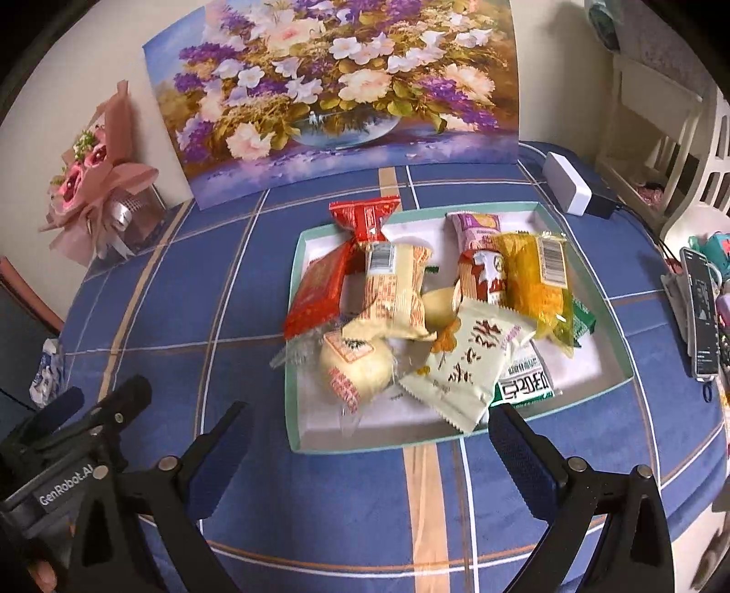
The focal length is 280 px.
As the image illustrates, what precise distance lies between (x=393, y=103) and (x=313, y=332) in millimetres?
357

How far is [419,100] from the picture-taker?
1.037ft

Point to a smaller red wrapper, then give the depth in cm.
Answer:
(365, 215), 26.2 cm

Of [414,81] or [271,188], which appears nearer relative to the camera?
[414,81]

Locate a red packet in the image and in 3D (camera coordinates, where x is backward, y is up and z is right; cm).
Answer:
(317, 292), at (-22.8, 2.4, -4.3)

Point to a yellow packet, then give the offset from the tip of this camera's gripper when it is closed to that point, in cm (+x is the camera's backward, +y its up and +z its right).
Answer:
(539, 283), offset (-4.9, 6.4, 12.4)

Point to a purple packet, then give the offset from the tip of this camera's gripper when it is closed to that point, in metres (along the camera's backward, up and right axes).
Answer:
(477,228), offset (-0.123, 0.128, 0.106)

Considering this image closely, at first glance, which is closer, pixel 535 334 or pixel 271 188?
pixel 535 334

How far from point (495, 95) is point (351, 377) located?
44.9 centimetres

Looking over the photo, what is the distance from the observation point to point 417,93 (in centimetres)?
30.7

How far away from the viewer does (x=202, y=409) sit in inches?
9.41

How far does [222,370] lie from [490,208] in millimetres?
346

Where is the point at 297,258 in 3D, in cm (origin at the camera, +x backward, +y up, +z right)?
(-28.3, 6.6, -7.5)

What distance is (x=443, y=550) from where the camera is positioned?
150 mm

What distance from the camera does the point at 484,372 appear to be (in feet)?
0.553

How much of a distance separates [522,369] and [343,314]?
0.483 ft

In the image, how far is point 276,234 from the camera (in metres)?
0.356

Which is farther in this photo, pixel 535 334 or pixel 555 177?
pixel 555 177

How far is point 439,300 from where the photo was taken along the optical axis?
0.731ft

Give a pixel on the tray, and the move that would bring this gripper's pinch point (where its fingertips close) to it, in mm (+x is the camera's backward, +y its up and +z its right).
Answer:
[293,410], offset (-74, -33, -60)

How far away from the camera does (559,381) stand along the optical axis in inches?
7.82

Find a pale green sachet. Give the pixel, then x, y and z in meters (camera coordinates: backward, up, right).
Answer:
(461, 365), at (-0.179, -0.030, 0.062)

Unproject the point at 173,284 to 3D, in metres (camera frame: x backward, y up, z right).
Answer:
(-0.348, 0.056, -0.299)
